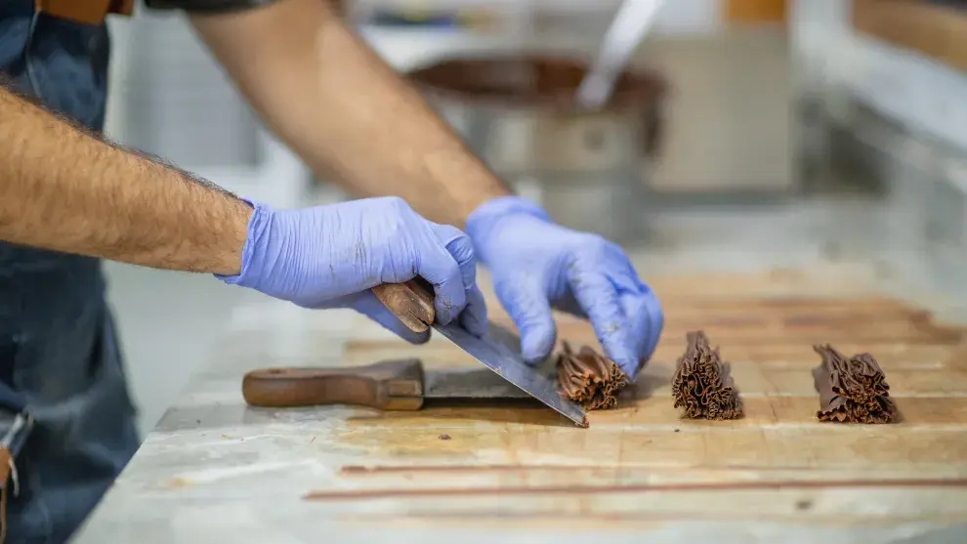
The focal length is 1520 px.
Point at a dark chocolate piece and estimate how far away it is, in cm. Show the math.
Pixel: (704, 382)
Edge pixels: (686, 335), (719, 418)
Span in the image = sqrt((719 - 686)^2 + (418 - 335)^2) = 89 px
Physical span: about 6.4 cm
Depth = focal length * physical span / span in the image = 1520 * 6.4 / 89 = 109.3 cm
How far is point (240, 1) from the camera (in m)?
1.277
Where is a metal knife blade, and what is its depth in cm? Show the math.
Pixel: (512, 366)
Edge pixels: (436, 323), (586, 421)
Span in the image = sqrt((586 - 436)^2 + (421 - 323)^2) = 179 px
Physical span: about 13.0 cm
Depth = focal length * physical span / span in the image = 1520 * 13.0 / 179 = 110.4 cm
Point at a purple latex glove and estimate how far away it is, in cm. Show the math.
Pixel: (361, 260)
Edge pixels: (246, 244), (475, 277)
Span in the image = sqrt((475 - 246)^2 + (277 - 244)^2) = 231 px
Physical span: about 16.6 cm
Depth = focal length * physical span / span in the image = 1520 * 16.6 / 231 = 109.2 cm
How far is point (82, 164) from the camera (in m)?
0.997
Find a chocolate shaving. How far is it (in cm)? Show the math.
Pixel: (852, 389)
Edge pixels: (813, 348), (892, 421)
Span in the image = sqrt((892 - 813)^2 + (421 - 348)^2) = 108 px
Physical span: about 7.7 cm
Depth = focal length * physical span / span in the image = 1520 * 7.7 / 108 = 108.4 cm
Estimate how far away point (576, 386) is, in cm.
111.4
